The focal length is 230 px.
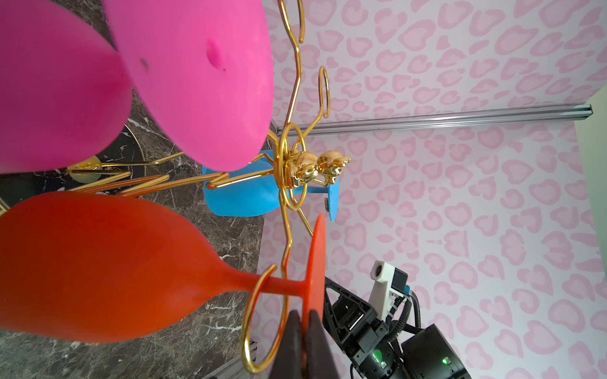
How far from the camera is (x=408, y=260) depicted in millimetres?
706

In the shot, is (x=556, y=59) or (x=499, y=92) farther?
(x=499, y=92)

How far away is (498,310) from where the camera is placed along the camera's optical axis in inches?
24.22

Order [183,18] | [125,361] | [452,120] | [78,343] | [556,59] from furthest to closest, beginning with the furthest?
[452,120], [556,59], [125,361], [78,343], [183,18]

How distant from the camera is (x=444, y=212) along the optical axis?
0.71 meters

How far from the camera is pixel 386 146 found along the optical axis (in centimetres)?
82.0

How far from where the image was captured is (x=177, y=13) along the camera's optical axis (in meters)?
0.06

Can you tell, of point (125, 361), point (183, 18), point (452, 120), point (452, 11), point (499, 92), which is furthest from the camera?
point (452, 120)

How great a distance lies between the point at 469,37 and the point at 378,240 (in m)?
0.55

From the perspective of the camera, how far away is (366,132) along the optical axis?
854mm

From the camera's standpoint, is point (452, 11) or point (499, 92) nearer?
point (452, 11)

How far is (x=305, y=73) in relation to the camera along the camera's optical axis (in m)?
0.66

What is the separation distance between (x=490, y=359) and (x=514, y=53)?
0.73 m

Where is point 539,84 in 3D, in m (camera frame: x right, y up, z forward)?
(0.647, 0.269, 0.629)

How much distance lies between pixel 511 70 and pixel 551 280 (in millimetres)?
529

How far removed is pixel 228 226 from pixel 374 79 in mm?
563

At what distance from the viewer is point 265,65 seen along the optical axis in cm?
10.4

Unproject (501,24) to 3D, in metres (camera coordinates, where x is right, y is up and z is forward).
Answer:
(0.430, 0.335, 0.501)

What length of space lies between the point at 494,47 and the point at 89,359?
945mm

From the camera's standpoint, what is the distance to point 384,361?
310mm

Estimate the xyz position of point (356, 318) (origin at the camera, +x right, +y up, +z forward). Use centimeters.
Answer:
(7.2, -16.4, 30.5)

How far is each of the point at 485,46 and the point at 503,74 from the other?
0.404 feet

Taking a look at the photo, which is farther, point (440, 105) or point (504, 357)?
point (440, 105)
